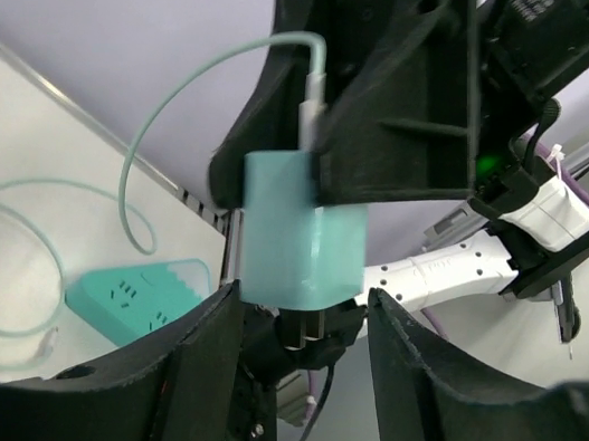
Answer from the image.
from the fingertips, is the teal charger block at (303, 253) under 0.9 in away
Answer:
Nope
